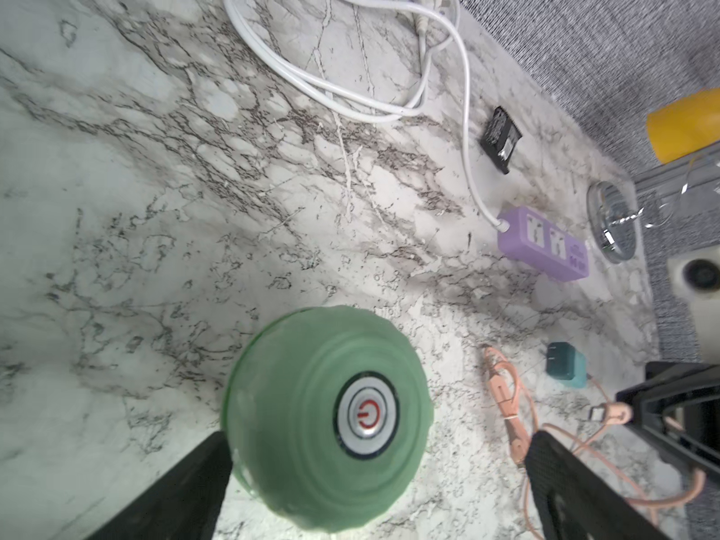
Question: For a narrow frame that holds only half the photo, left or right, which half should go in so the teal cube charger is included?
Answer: Right

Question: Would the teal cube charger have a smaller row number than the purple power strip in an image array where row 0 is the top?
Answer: No

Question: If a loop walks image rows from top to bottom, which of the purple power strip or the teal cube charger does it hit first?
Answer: The purple power strip

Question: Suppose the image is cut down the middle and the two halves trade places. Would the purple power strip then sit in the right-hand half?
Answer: No

